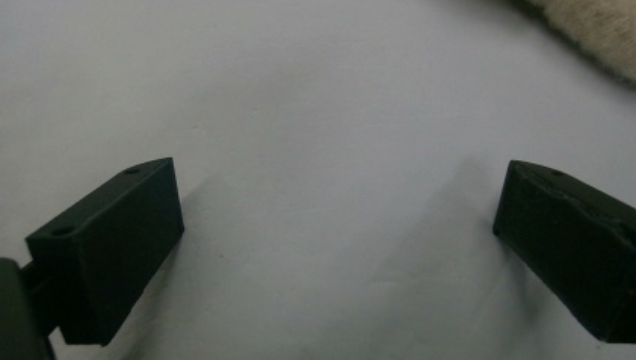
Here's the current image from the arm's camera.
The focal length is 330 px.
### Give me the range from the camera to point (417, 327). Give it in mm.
87 mm

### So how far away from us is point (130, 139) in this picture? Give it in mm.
108 mm

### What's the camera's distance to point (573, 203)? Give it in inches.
2.5 in

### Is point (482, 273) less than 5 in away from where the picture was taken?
Yes

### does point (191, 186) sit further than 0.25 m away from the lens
No

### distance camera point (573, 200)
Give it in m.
0.065 m

